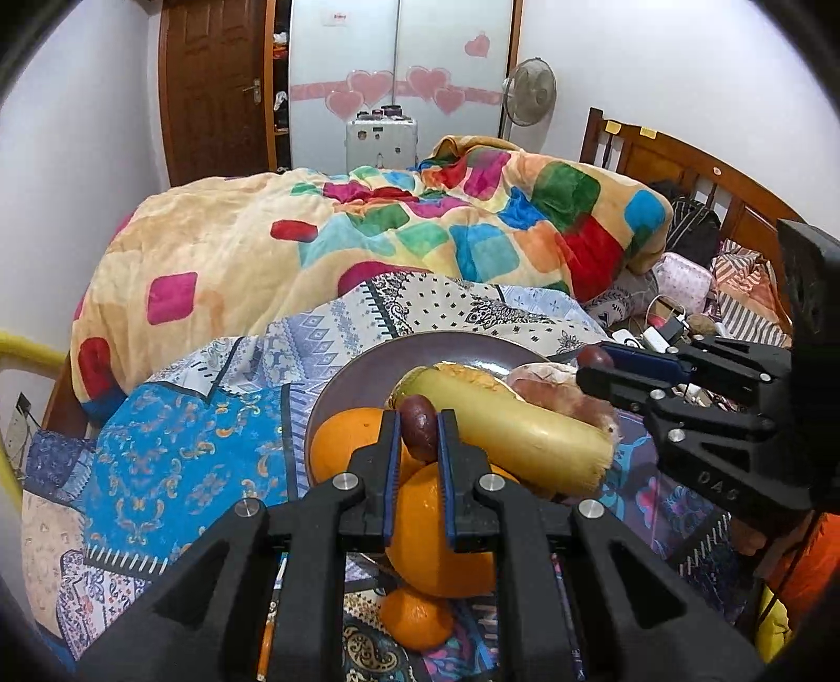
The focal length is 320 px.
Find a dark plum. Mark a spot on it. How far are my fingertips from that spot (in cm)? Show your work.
Where the fingertips would meet: pixel (420, 422), depth ≈ 13.1 cm
Dark plum: pixel (419, 427), depth ≈ 12.2 cm
Forward = object depth − fingertip depth = 12.2 − 13.1 = -0.9 cm
Right of the fingertips ≈ -0.1 cm
Down from the fingertips ≈ 0.0 cm
Straight-line distance = √(forward² + right² + down²) = √((-0.9)² + (-0.1)² + 0.0²) = 0.9 cm
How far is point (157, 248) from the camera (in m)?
0.403
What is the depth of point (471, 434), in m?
0.138
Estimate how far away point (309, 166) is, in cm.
163.6
